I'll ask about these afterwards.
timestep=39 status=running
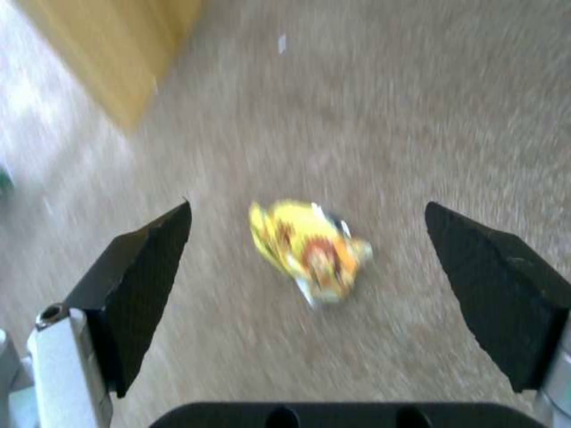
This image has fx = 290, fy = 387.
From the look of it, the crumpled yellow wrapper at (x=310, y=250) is 25.2 cm from the camera.
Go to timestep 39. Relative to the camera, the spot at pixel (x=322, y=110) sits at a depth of 32.6 cm.
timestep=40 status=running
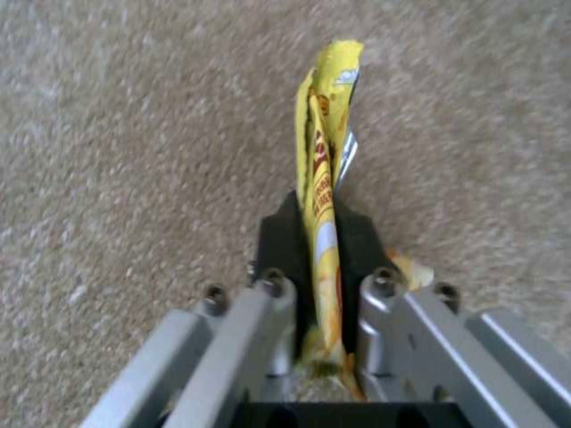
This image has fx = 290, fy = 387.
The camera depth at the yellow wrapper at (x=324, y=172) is 10.9 cm.
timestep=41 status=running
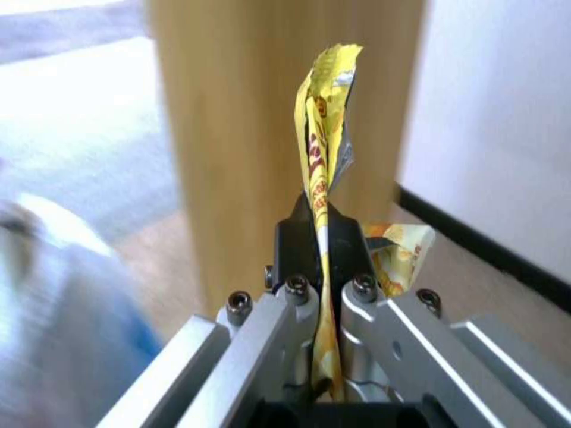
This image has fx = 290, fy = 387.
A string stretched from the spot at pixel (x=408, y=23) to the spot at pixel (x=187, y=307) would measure 60.0 cm.
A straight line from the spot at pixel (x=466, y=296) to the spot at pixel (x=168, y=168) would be 101.2 cm long.
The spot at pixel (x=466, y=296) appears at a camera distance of 64.4 cm.
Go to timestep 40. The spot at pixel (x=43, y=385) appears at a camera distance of 11.8 cm.
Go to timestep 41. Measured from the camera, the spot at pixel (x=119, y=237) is 84.8 cm away.
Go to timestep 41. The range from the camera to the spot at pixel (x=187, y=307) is 66.5 cm.
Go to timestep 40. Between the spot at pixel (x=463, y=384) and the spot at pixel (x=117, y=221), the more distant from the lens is the spot at pixel (x=117, y=221).
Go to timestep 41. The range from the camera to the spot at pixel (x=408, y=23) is 38.7 cm.
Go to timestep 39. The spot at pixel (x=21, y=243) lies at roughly 36.0 cm from the camera.
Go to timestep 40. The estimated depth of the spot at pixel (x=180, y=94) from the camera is 14.2 cm.
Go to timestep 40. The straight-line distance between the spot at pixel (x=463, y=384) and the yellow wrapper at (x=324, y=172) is 6.8 cm.
